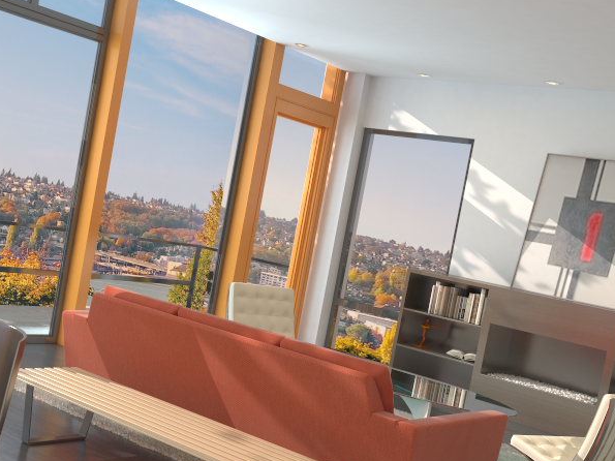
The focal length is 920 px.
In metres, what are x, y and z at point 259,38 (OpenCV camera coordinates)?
(-0.48, -1.94, 9.38)

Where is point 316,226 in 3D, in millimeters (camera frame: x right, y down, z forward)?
(104, -39, 10351)

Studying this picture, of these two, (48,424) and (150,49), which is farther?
(150,49)

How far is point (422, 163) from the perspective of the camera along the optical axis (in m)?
9.92

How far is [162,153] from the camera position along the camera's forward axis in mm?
8606

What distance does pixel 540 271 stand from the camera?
28.1 ft

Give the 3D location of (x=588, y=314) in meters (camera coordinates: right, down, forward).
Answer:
(2.42, 0.73, 7.91)

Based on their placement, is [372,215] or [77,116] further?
[372,215]

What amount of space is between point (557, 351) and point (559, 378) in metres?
0.23

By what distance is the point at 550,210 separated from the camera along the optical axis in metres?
8.69

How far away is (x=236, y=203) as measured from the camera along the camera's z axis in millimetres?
9436

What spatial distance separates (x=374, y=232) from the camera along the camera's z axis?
10.2m

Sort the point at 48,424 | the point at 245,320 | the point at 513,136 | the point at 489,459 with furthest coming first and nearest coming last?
the point at 513,136 > the point at 245,320 > the point at 48,424 > the point at 489,459

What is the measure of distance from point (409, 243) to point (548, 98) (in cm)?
208

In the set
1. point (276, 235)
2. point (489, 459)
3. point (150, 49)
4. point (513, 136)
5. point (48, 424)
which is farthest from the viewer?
point (276, 235)

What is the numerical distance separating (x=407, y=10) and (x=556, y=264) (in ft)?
9.56

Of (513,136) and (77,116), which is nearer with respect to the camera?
(77,116)

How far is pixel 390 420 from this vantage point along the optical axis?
4213 mm

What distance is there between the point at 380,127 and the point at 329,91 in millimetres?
711

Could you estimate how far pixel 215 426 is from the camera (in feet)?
15.1

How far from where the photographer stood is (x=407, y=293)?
9.03m

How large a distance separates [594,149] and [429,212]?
6.12ft

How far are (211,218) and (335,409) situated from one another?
200 inches
